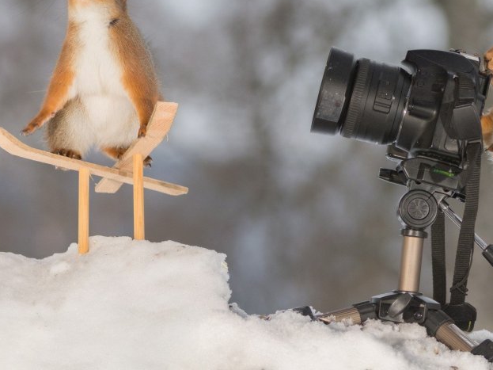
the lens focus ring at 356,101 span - 6.6 centimetres
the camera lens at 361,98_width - 7.2 centimetres
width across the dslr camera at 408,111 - 13.8 centimetres
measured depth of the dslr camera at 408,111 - 93.5 centimetres
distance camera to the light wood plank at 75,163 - 92.3 centimetres
